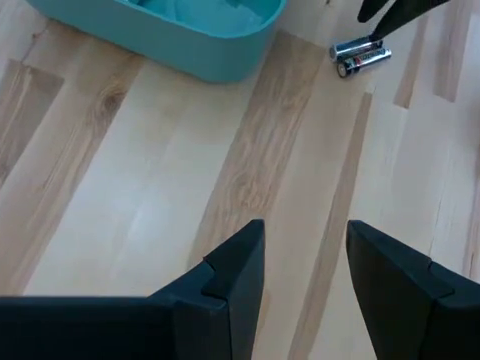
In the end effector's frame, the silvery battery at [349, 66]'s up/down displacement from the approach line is 5.6 centimetres up.
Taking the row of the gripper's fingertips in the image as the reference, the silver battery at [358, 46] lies above it.
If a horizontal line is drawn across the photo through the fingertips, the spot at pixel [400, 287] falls below it.
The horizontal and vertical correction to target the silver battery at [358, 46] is 6.1 centimetres to the right and 7.3 centimetres up.
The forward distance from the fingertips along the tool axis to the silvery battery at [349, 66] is 19.8 centimetres.
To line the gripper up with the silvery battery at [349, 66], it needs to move 5.2 centimetres to the right.
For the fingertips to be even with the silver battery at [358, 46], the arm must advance 20.9 centimetres.
